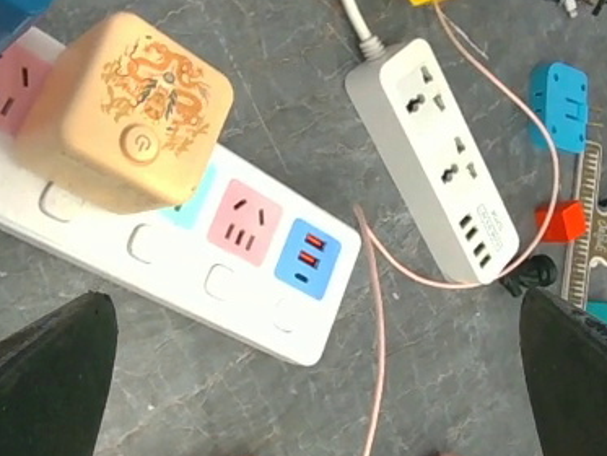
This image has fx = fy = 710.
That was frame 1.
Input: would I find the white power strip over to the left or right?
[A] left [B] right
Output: B
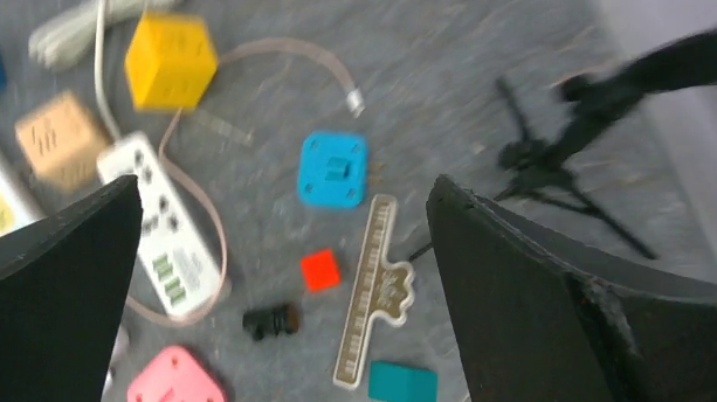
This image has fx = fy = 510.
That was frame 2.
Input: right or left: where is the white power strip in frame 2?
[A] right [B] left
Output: B
